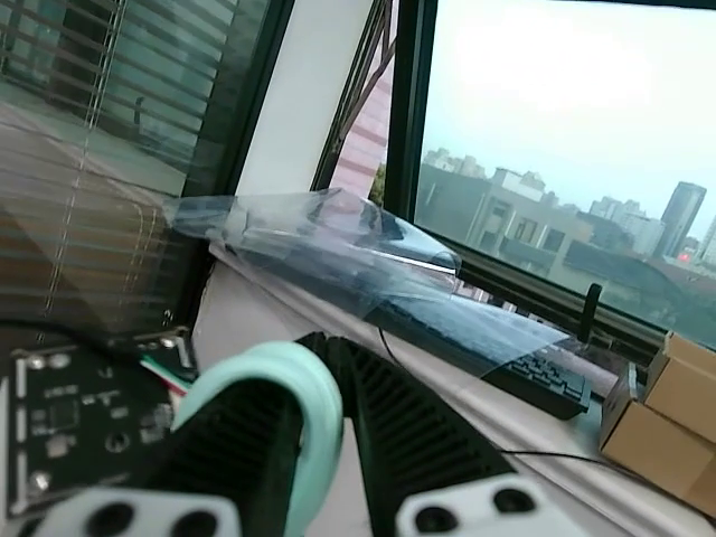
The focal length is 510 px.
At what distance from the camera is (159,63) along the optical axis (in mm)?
612

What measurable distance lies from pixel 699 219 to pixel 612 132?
152 millimetres

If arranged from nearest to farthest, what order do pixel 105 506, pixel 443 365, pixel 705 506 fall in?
1. pixel 105 506
2. pixel 705 506
3. pixel 443 365

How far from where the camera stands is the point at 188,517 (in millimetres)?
75

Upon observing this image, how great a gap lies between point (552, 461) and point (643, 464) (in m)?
0.068

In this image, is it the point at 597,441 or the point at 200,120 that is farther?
the point at 200,120

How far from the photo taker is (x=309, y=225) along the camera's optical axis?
642mm

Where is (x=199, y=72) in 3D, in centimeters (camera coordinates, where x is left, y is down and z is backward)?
(19.2, -23.6, -64.3)

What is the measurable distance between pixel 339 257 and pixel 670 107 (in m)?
0.432

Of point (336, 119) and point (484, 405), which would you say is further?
point (336, 119)

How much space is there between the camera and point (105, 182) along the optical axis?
24.49 inches

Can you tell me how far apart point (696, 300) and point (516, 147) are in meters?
0.307

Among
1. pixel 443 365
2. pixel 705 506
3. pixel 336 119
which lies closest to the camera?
pixel 705 506

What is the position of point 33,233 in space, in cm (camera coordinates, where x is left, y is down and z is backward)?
(37.1, -3.1, -59.4)

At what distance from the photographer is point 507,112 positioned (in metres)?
0.719

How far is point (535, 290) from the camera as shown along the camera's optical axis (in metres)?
0.743

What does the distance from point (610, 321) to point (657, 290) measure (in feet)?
0.234

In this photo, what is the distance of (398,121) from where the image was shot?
775 mm

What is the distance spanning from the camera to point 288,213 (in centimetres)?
65.6

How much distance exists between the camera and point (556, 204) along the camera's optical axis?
72.2 cm

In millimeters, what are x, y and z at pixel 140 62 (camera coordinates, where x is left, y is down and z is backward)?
(248, -232, -599)

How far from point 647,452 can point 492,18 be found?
0.560m

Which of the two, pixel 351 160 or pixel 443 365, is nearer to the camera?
pixel 443 365
